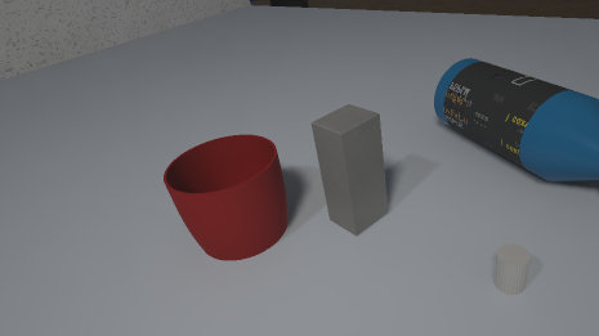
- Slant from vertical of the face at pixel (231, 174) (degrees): 4 degrees
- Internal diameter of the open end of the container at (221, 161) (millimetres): 75mm
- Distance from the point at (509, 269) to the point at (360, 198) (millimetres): 104mm
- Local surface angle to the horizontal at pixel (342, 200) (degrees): 90 degrees
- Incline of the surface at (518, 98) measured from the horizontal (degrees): 34 degrees
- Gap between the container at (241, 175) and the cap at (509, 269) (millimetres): 145mm
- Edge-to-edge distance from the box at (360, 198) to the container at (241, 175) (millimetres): 28mm
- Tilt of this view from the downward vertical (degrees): 59 degrees
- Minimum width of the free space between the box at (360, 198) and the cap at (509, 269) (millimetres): 91mm
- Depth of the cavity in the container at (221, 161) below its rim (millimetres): 56mm
